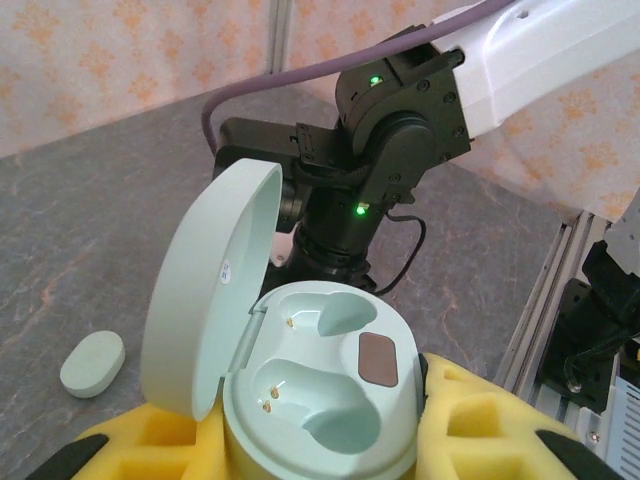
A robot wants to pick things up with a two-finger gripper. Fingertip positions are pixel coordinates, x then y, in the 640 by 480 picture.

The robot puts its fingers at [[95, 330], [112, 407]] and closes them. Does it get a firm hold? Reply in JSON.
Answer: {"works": true}

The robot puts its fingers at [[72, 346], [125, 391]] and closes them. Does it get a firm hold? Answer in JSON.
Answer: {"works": true}

